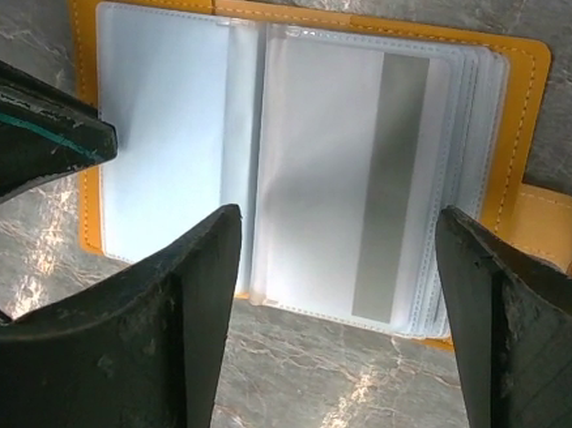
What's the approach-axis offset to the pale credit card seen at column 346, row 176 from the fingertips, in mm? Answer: 16 mm.
